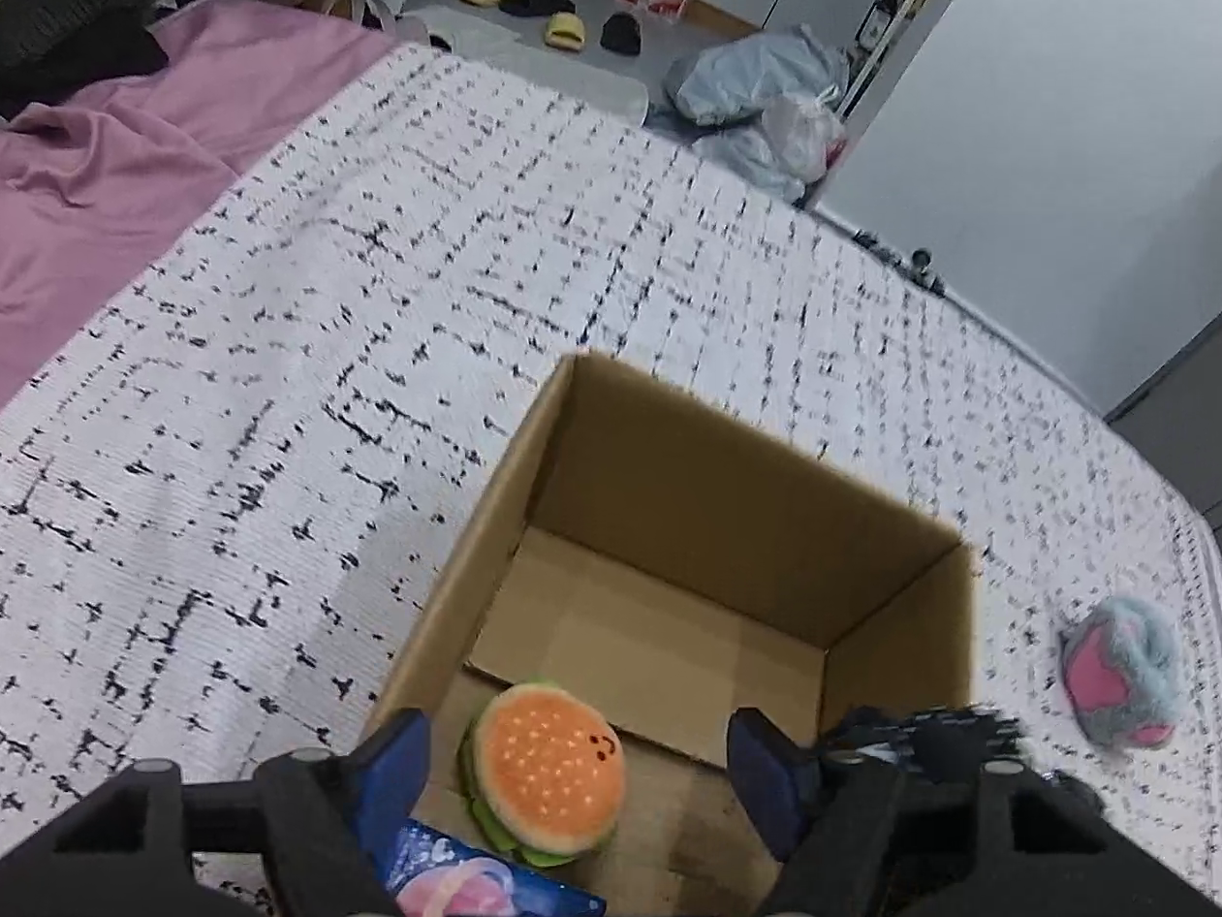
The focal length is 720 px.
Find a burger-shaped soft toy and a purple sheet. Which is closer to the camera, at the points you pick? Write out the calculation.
Burger-shaped soft toy: at (540, 753), depth ≈ 21.5 cm
Purple sheet: at (93, 206), depth ≈ 31.5 cm
Comparison: 21.5 < 31.5
Closer: burger-shaped soft toy
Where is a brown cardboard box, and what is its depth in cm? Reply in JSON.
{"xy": [652, 556], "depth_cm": 28.2}
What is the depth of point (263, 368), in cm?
28.1
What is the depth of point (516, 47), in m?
1.434
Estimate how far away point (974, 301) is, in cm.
136.7
